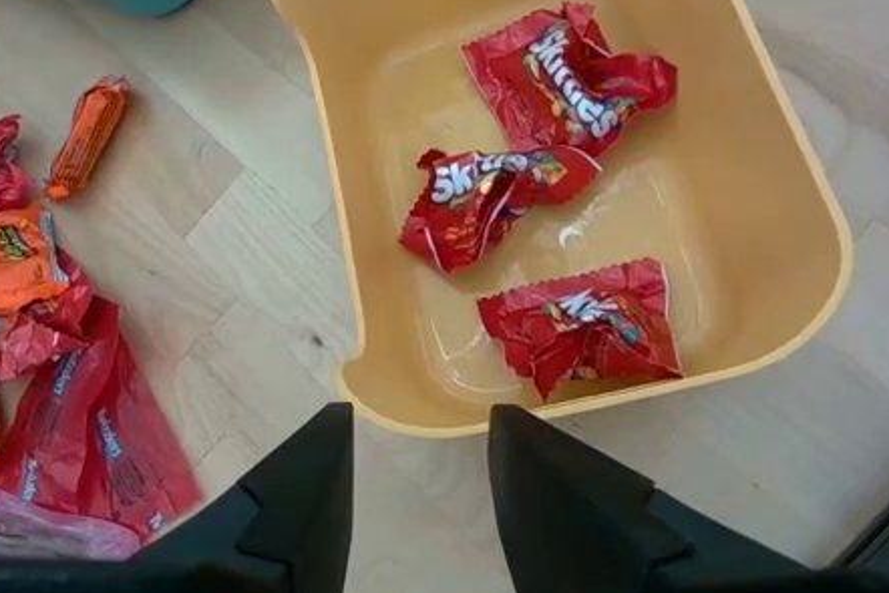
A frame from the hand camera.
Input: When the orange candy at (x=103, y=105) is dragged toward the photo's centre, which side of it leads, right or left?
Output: right
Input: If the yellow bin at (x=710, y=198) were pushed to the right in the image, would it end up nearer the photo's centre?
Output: no
